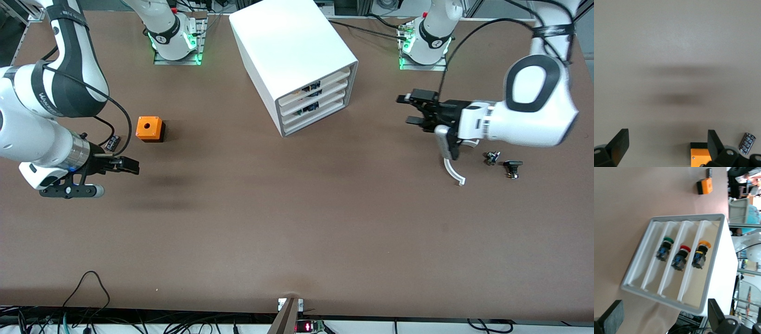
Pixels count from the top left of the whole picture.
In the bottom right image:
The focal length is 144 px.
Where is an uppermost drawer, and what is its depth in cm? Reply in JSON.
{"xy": [712, 269], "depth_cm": 35.1}
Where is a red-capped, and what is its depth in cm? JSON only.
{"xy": [681, 257], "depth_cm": 44.0}
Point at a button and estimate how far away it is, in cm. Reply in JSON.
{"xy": [700, 252], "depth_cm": 40.3}
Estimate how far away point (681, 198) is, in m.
0.729
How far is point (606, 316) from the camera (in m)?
0.116
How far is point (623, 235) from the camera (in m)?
0.463
